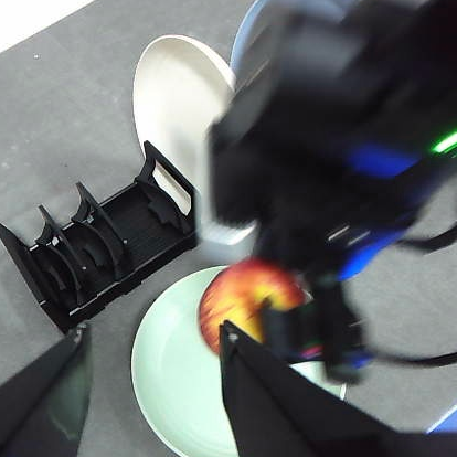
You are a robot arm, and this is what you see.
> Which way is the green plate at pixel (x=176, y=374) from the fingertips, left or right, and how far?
right 2.0 cm
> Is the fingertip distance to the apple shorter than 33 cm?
yes
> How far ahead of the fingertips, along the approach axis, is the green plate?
30.7 cm
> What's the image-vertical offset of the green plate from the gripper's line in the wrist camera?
down 23.2 cm
